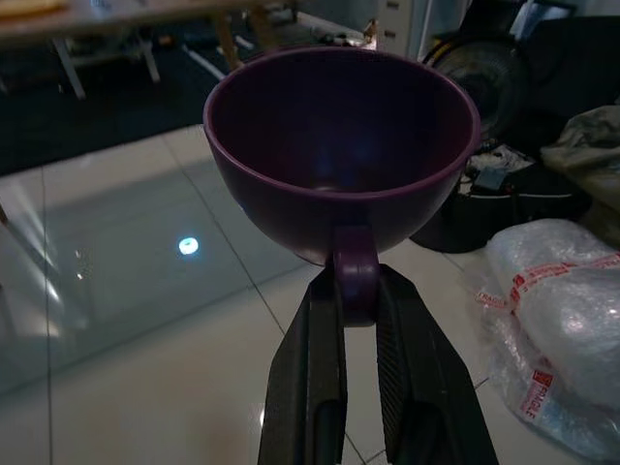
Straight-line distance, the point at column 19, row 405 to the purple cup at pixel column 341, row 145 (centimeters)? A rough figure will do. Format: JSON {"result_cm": 108}
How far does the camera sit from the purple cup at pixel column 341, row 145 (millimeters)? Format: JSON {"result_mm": 169}
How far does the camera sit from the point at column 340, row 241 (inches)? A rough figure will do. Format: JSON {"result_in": 4}
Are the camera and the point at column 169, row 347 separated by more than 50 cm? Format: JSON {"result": true}
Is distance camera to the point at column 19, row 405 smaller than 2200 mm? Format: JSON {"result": true}
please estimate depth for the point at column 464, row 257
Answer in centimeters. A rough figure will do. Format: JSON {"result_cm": 114}
